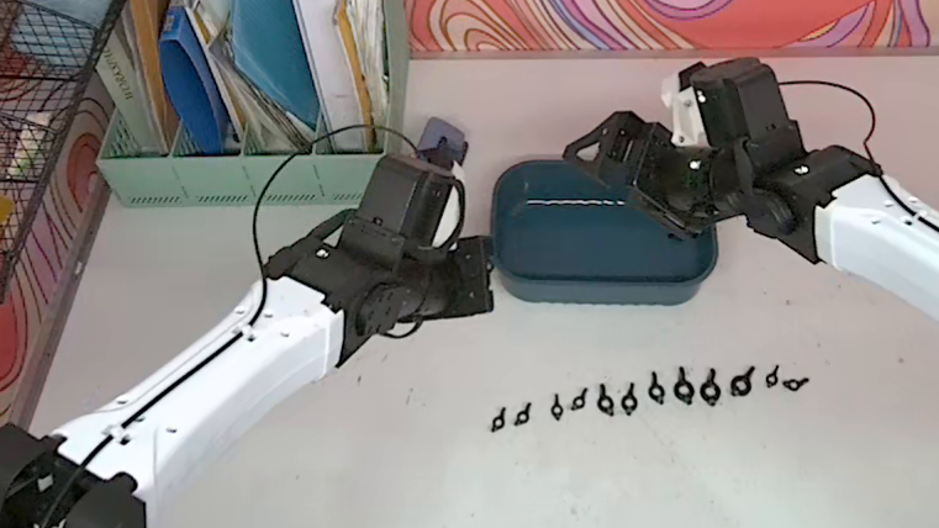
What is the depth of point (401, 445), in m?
0.91
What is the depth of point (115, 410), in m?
0.48
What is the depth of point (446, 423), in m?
0.92
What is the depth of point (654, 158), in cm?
79.0
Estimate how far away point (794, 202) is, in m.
0.65
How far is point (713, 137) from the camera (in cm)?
72.3
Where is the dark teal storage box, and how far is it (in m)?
(557, 238), 1.043 m
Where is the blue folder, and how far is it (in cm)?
(270, 53), 97.6 cm
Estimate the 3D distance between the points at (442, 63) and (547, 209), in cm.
29.3
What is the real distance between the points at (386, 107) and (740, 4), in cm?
49.8
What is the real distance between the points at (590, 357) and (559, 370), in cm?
3.6
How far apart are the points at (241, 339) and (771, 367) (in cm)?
59.6
